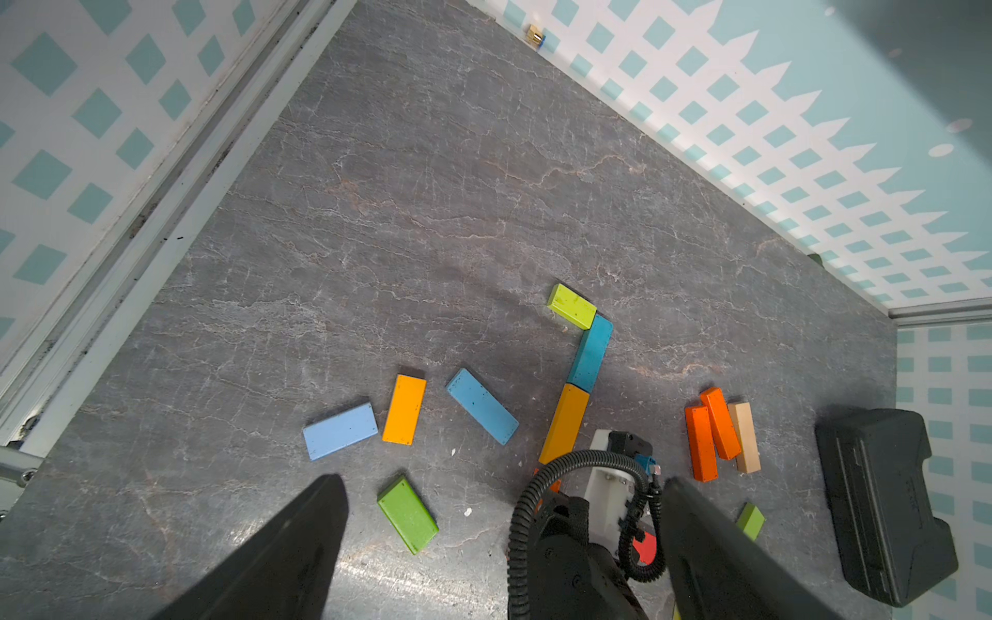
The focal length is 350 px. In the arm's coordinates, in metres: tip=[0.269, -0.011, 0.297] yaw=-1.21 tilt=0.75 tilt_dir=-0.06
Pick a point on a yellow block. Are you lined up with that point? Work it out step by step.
Yellow block: at (408, 392)
Where the gripper would land, going straight down: (403, 412)
Error right in the picture ≈ 0.004 m
Error up in the picture ≈ 0.018 m
Picture right, in the arm's axes = (cos(yaw), sin(yaw)) = (cos(-1.21), sin(-1.21)) = (0.353, -0.936)
Picture up, in the arm's axes = (-sin(yaw), cos(yaw)) = (0.936, 0.353)
Move = error right * picture right + error up * picture up = 0.004 * (0.353, -0.936) + 0.018 * (0.936, 0.353) = (0.018, 0.003) m
Goal = tip + move = (0.269, -0.011) + (0.018, 0.003) = (0.287, -0.008) m
Length of the move = sqrt(0.018^2 + 0.003^2) = 0.018 m
Lined up (within 0.02 m)? 0.018 < 0.02, so yes
